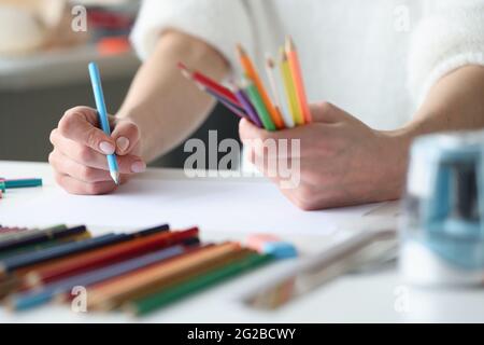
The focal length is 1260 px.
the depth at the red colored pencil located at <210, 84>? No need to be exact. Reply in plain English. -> 1.3m or so.
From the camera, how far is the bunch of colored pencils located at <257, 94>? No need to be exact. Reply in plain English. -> 1.3m from the camera.
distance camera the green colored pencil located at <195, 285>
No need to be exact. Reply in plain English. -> It's about 1.1m away.
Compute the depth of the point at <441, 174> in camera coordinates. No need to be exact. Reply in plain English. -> 1.1m.
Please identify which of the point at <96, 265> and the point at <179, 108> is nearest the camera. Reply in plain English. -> The point at <96, 265> sits closer.
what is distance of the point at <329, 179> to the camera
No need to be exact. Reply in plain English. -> 1.4m, roughly.
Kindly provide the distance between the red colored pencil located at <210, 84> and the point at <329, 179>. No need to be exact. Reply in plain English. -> Estimated: 0.2m.
